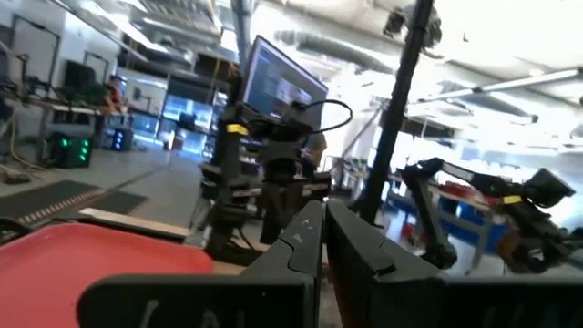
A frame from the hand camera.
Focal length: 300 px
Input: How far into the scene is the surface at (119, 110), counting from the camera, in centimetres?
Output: About 485.1 cm
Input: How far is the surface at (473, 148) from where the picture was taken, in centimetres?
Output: About 489.8 cm
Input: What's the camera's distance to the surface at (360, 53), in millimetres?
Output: About 4225 mm
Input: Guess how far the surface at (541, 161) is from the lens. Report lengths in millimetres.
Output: About 4393 mm
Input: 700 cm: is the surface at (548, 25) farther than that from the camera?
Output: No
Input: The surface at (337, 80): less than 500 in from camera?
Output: Yes
